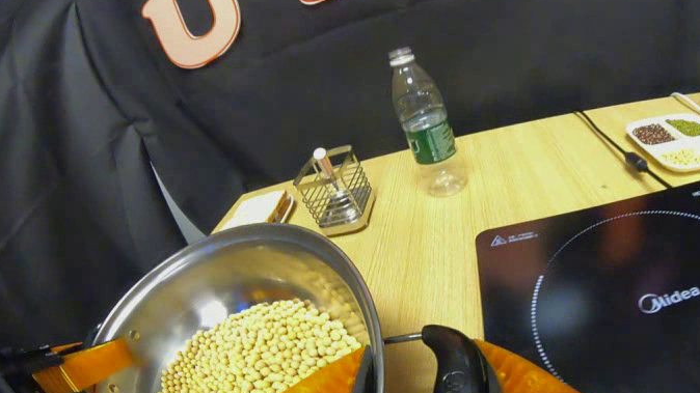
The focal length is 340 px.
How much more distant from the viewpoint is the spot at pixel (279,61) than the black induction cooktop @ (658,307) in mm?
470 millimeters.
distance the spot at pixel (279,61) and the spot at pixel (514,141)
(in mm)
473 millimeters.
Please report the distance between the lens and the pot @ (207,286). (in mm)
274 millimeters.
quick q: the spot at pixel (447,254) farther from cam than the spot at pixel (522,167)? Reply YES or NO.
NO.
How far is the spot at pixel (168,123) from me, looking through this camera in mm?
698 millimeters.
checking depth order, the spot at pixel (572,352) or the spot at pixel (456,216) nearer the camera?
The spot at pixel (572,352).
